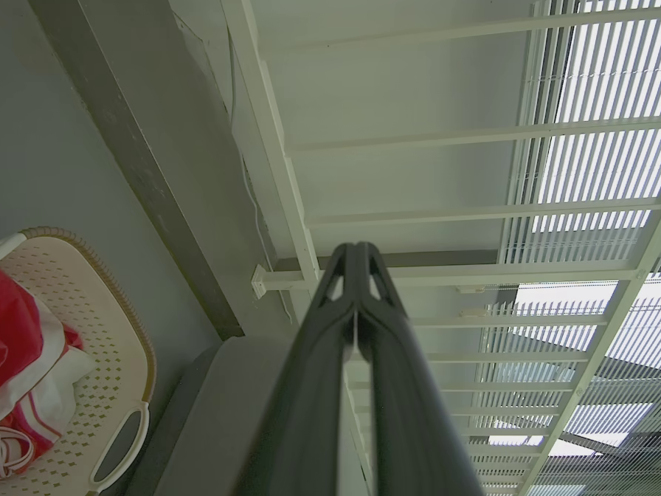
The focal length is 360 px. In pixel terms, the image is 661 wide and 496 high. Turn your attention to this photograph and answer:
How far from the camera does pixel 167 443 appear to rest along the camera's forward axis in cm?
60.2

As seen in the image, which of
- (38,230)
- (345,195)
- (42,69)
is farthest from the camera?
(345,195)

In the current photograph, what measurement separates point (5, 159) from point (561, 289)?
48.70 inches

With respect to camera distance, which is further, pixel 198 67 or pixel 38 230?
pixel 198 67

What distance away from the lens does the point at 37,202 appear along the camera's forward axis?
481mm

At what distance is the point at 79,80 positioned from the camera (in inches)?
20.78

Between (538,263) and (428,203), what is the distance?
13.65 inches

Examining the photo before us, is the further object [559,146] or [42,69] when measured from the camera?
[559,146]

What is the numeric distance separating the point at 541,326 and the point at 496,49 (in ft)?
2.591

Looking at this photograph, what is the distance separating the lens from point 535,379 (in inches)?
49.12

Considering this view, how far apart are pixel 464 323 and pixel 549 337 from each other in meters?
0.320

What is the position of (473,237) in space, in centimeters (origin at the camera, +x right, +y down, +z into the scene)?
(44.8, -3.5, 111.7)

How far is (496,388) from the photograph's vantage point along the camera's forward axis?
4.144 feet

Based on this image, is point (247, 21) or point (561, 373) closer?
point (247, 21)

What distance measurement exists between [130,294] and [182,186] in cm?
21.6

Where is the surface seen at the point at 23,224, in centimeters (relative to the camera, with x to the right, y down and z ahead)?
(-39.5, -3.1, 46.0)

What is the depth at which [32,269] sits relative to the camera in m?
0.403

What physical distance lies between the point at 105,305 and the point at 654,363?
1.724 metres

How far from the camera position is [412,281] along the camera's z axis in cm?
93.7

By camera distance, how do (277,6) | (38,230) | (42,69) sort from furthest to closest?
(277,6)
(42,69)
(38,230)

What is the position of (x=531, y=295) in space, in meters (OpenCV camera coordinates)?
(0.597, 0.141, 1.051)

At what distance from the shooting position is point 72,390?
0.489m

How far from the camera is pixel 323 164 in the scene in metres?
1.020
